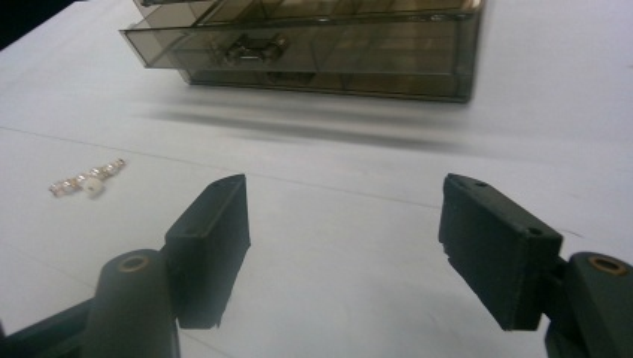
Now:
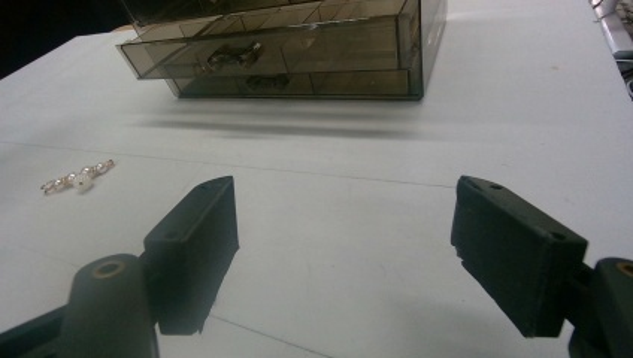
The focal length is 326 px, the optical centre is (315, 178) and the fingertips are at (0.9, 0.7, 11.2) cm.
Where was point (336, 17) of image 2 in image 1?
[375, 6]
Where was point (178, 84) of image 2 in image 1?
[189, 71]
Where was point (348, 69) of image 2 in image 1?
[388, 69]
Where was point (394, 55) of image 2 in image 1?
[446, 57]
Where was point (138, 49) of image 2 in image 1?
[143, 35]
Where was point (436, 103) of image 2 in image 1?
[486, 108]
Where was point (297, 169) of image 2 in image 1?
[326, 183]
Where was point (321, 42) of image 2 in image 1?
[358, 37]
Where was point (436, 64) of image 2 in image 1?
[484, 57]
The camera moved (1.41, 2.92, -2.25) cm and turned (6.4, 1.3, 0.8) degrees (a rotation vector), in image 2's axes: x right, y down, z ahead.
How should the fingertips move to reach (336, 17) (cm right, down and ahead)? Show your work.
Match in image 1: (375, 6)
Lens distortion: small
Without the rotation = (375, 6) rotated by (-6.4, -1.3, -0.8) degrees = (363, 50)
Parallax in y = 50 - 17 = 33 px
Pixels from centre = 50 - 178 = -128 px
Depth = (focal length · move down - pixels from centre · move ahead) / parallax = (326 · 2.92 - (-128) · (-2.25)) / 33 = (951.92 - 288) / 33 = 663.92 / 33 = 20.1 cm
Right of the camera = (x - centre x) · depth / focal length = (336 - 315) · 20.1 / 326 = 1.3 cm
Down from the camera = (y - centre y) · depth / focal length = (17 - 178) · 20.1 / 326 = -9.9 cm
From the fingertips = (right, down, depth) - fingertips = (1.3, -9.9, 20.1) - (0.9, 0.7, 11.2) = (0.4, -10.6, 8.9) cm
Between the fingers? no
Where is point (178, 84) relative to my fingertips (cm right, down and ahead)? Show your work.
Match in image 1: (189, 71)
Lens distortion: small
Without the rotation = (189, 71) rotated by (-6.4, -1.3, -0.8) degrees = (183, 111)
Parallax in y = 111 - 84 = 27 px
Pixels from centre = 111 - 178 = -67 px
Depth = (focal length · move down - pixels from centre · move ahead) / parallax = (326 · 2.92 - (-67) · (-2.25)) / 27 = (951.92 - 150.75) / 27 = 801.17 / 27 = 29.7 cm
Right of the camera ≈ -12.6 cm
Down from the camera ≈ -8.7 cm
From the fingertips = (right, down, depth) - fingertips = (-12.6, -8.7, 29.7) - (0.9, 0.7, 11.2) = (-13.5, -9.4, 18.5) cm
Between the fingers? no
